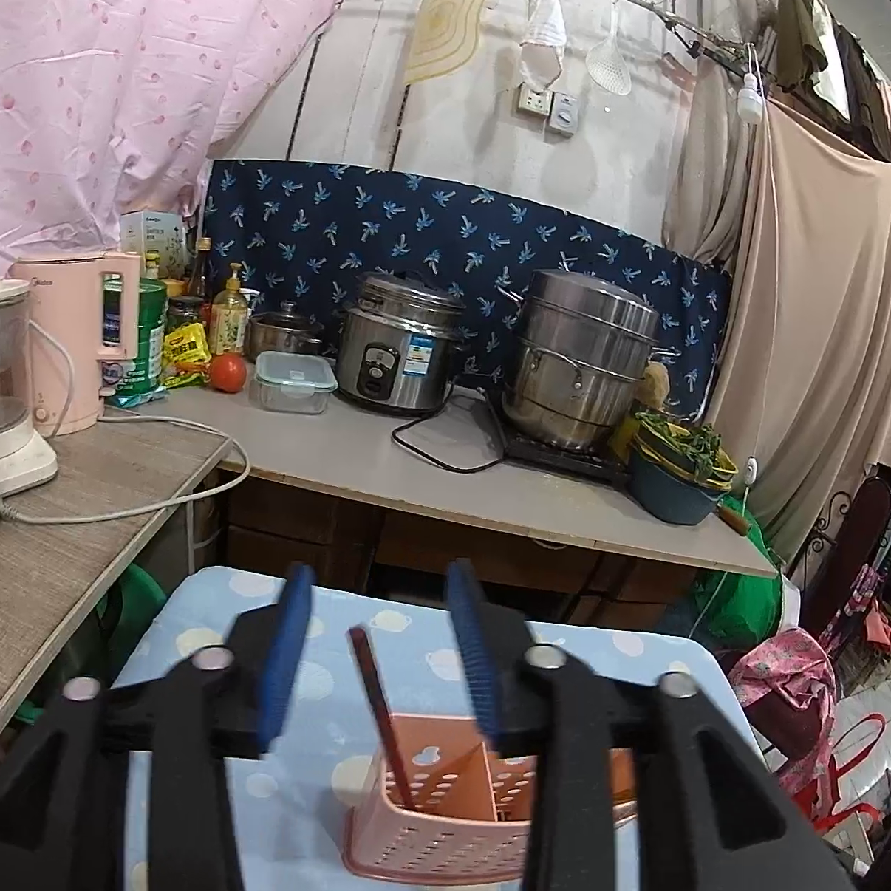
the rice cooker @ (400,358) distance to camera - 84.8 centimeters
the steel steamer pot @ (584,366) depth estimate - 73.7 centimeters
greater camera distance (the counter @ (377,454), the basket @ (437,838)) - the counter
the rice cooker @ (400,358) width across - 24.2 centimeters
